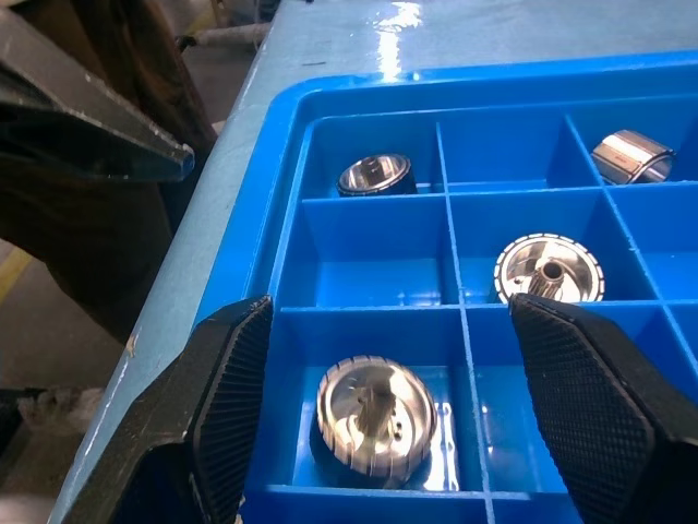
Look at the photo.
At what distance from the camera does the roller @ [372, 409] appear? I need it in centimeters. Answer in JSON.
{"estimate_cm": 12.8}

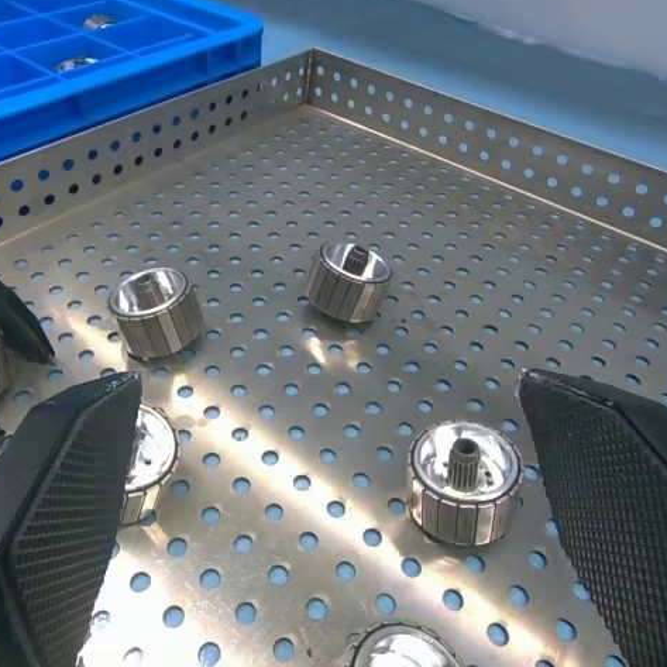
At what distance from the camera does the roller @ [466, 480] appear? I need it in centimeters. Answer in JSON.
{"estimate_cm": 19.1}

